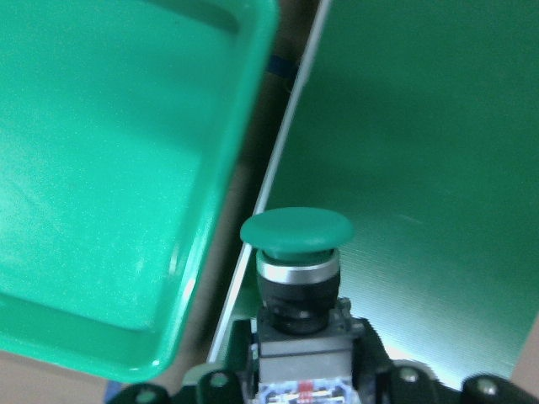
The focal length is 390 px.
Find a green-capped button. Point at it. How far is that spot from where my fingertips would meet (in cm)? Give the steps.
Where the fingertips would meet: at (300, 343), depth ≈ 16.0 cm
Green-capped button: at (292, 235), depth ≈ 12.9 cm
Ahead = object depth − fingertip depth = 12.9 − 16.0 = -3.1 cm
Right of the fingertips ≈ -0.5 cm
Down from the fingertips ≈ -4.7 cm
Distance = √(ahead² + right² + down²) = √((-3.1)² + (-0.5)² + (-4.7)²) = 5.7 cm
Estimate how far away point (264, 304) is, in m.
0.141
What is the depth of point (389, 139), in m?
0.182
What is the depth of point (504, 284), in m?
0.199
